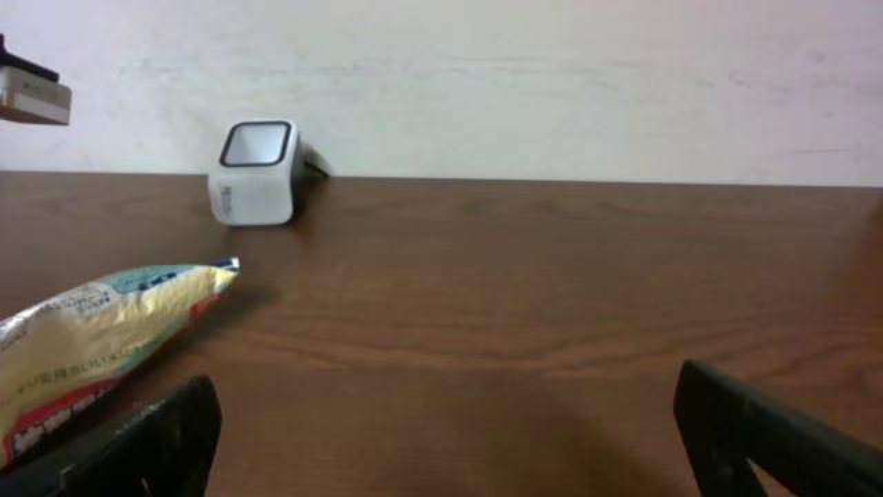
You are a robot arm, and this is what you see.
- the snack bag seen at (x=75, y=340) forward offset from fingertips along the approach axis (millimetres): 130
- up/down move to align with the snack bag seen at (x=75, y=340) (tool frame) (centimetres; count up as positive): -7.9
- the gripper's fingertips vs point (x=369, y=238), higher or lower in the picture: lower
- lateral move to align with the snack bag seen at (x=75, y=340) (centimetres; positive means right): -20.3
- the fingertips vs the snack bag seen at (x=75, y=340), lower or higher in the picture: lower
